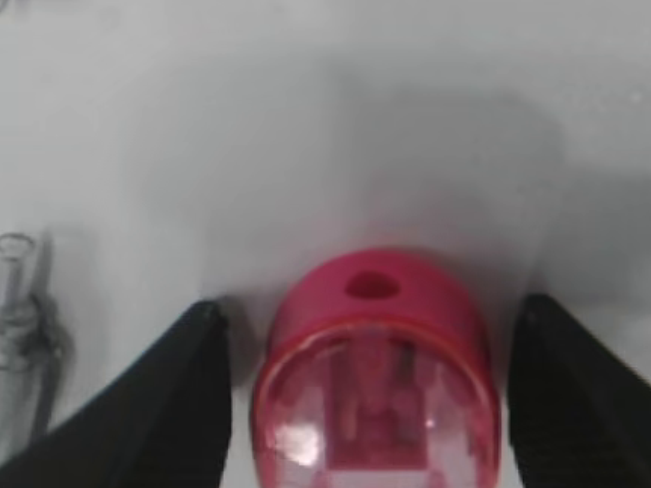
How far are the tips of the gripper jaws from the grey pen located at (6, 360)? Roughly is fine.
About 2 inches
